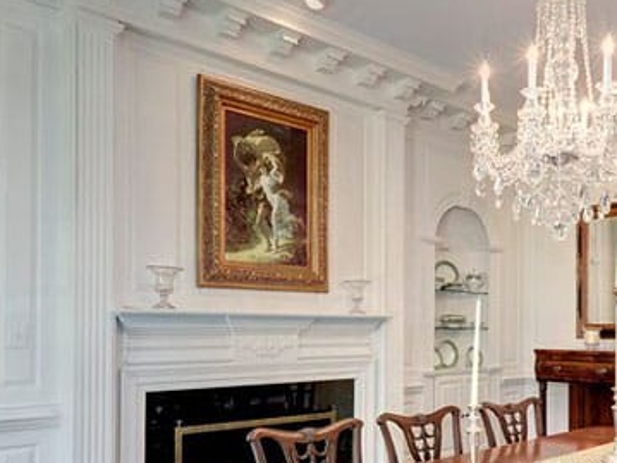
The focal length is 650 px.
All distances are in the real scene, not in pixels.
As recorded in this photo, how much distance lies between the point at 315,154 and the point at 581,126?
209cm

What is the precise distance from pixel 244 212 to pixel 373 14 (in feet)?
4.44

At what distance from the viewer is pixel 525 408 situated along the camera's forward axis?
3.14 m

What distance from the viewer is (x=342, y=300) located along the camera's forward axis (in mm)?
4323

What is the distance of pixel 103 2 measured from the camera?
11.7ft

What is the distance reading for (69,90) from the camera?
3.50 m

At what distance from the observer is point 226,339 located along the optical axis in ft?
12.5

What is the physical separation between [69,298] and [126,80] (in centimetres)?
117

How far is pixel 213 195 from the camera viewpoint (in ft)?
12.7

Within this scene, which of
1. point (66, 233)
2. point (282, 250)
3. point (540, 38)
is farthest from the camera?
point (282, 250)

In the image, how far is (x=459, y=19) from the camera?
152 inches

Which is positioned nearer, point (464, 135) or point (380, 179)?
point (380, 179)

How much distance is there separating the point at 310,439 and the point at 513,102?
3552mm

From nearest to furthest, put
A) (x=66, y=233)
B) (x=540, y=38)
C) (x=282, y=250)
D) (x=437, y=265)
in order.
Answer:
(x=540, y=38) < (x=66, y=233) < (x=282, y=250) < (x=437, y=265)

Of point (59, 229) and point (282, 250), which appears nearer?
point (59, 229)

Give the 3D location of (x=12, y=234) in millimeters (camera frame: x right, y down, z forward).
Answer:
(-1369, 42, 3374)

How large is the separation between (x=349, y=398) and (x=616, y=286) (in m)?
2.34

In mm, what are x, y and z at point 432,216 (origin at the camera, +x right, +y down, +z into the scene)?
(994, -111, 5080)

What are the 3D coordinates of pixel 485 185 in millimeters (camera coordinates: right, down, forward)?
(1484, -375, 5306)

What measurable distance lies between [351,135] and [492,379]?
241 cm

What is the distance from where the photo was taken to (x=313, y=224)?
422 centimetres

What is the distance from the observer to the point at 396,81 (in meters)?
4.59

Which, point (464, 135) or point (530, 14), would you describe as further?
point (464, 135)
